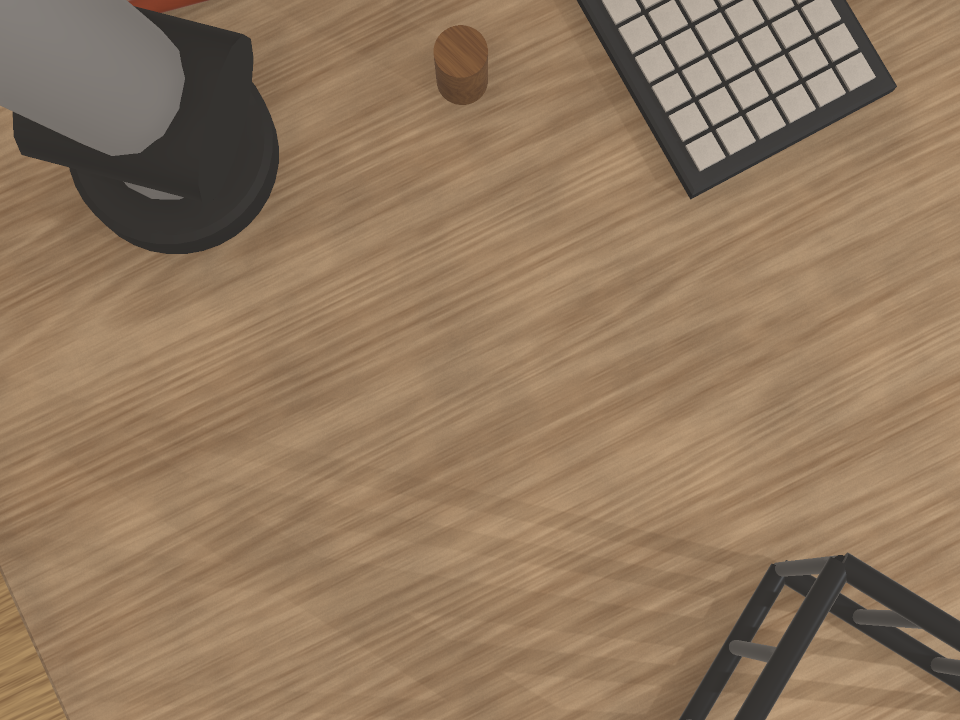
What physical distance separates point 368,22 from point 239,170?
12.1 cm

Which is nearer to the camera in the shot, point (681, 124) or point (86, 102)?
point (86, 102)

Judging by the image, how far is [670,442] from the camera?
923 mm

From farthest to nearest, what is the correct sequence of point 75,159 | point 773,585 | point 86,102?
1. point 773,585
2. point 75,159
3. point 86,102

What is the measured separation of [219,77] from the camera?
791 millimetres

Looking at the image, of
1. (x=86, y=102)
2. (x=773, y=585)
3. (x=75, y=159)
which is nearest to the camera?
(x=86, y=102)

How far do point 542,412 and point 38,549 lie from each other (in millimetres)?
283

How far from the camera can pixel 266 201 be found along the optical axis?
93.9 centimetres

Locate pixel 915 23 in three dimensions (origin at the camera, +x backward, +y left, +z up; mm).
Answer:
(-955, -246, 190)

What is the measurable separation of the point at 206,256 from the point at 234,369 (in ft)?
0.215

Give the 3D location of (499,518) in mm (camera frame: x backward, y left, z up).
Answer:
(-918, -11, -86)

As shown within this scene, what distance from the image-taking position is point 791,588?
35.57 inches

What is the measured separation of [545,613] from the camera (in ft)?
2.988

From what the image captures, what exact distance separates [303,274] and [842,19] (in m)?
0.331

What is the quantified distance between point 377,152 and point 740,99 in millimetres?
203

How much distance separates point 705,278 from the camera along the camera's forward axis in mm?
936

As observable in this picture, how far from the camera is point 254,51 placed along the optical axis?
3.134 feet

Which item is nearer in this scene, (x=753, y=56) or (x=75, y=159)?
(x=75, y=159)

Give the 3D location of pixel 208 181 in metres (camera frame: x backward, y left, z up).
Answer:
(-0.824, 0.132, 0.087)

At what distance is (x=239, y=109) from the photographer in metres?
0.851

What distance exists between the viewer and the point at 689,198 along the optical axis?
0.942 m

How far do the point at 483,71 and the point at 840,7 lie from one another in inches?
8.09

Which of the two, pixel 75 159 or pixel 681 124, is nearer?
pixel 75 159
